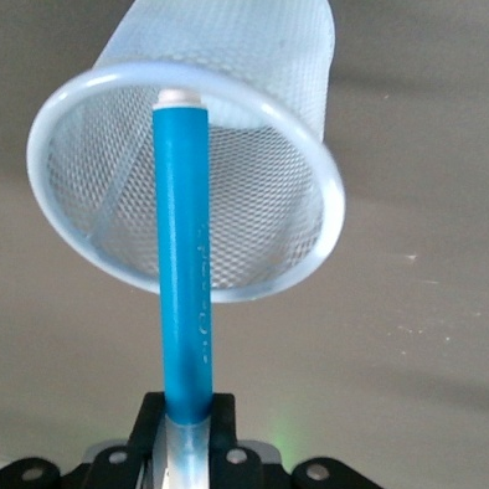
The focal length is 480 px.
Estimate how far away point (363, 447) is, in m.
0.48
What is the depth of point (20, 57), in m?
0.22
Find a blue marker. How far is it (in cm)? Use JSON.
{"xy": [180, 129], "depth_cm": 12.3}
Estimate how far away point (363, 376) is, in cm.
37.9
